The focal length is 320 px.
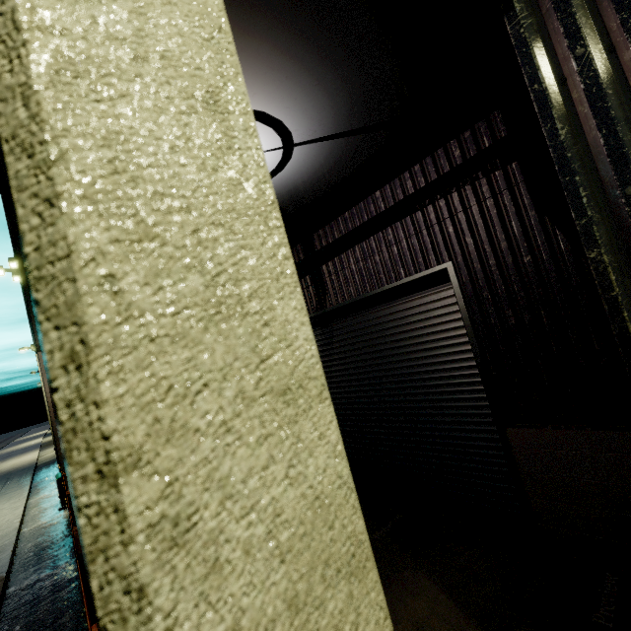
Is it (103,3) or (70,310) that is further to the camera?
(103,3)

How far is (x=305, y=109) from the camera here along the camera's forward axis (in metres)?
2.61

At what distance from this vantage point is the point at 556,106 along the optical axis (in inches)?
58.8

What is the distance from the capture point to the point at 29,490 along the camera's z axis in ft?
49.8

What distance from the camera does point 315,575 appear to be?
29 cm

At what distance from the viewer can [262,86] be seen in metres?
2.27

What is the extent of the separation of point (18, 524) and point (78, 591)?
6.95 metres

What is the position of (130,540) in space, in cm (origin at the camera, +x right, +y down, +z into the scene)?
(-13, 16, 22)

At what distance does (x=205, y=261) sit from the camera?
0.30 metres

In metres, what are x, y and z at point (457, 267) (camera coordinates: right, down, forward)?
(1.76, -0.59, 3.91)

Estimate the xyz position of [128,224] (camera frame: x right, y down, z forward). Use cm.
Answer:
(-16, -8, 26)

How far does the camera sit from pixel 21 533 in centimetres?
999

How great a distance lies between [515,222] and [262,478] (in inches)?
157

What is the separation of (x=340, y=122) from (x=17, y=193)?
3161mm

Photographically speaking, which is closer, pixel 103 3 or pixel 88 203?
pixel 88 203

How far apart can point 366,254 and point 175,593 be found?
490cm

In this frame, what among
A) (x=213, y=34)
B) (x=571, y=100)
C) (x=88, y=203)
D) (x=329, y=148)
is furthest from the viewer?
(x=329, y=148)

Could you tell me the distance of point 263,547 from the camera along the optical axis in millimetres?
271

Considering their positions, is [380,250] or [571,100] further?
[380,250]

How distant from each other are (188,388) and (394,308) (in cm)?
493

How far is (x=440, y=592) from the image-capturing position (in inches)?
137

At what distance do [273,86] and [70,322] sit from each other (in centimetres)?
266

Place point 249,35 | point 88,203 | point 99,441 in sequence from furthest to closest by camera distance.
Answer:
point 249,35, point 88,203, point 99,441
